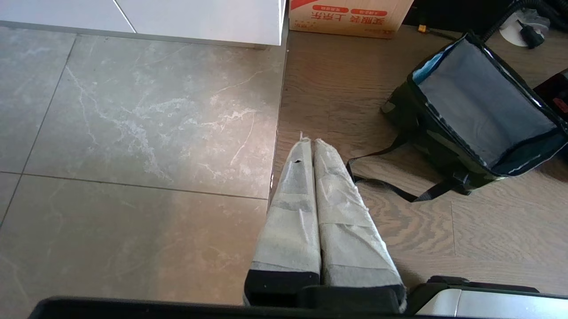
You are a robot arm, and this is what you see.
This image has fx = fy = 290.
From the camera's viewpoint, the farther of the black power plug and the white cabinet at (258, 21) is the black power plug.
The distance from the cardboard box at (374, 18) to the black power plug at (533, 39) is 48.0 cm.
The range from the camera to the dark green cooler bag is 75.1 cm.
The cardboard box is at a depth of 77.7 cm.
